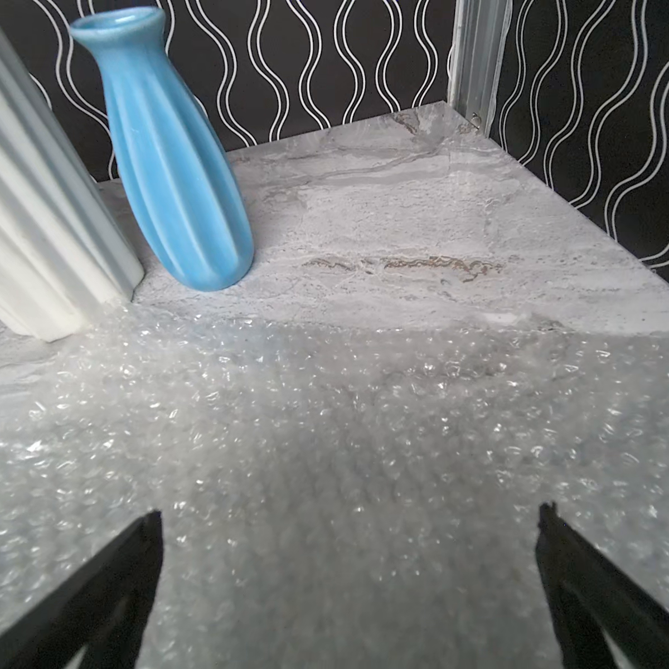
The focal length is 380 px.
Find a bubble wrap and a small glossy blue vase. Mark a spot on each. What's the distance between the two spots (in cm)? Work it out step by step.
Bubble wrap: at (346, 465), depth ≈ 16.2 cm
Small glossy blue vase: at (175, 173), depth ≈ 18.4 cm
Gap across the image ≈ 15.2 cm
Depth gap = 18.4 - 16.2 = 2.2 cm
Distance = √(gap across the image² + depth gap²) = √(15.2² + 2.2²) = 15.4 cm
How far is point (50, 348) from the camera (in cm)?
21.9
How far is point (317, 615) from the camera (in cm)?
13.0
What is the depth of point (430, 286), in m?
0.228
